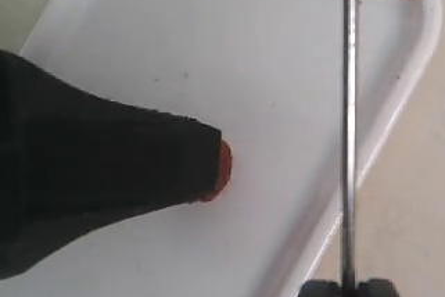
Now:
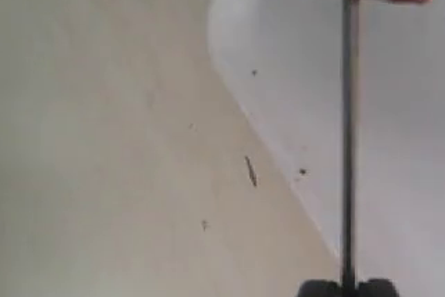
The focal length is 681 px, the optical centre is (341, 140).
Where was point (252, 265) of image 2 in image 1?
out of view
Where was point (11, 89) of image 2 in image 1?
out of view
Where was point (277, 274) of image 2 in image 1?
out of view
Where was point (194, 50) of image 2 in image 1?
out of view
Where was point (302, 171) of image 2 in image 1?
out of view
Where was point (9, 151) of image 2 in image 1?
out of view
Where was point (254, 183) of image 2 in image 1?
out of view
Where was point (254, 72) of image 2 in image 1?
out of view
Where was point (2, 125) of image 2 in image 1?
out of view
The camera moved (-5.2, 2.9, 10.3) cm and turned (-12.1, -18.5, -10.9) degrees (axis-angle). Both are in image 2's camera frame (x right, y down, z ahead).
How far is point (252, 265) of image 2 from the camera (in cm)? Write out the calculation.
In image 1: out of view, so can't triangulate
Depth by eye ≈ 24.6 cm
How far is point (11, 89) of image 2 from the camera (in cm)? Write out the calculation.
In image 1: out of view, so can't triangulate
Depth by eye ≈ 41.2 cm
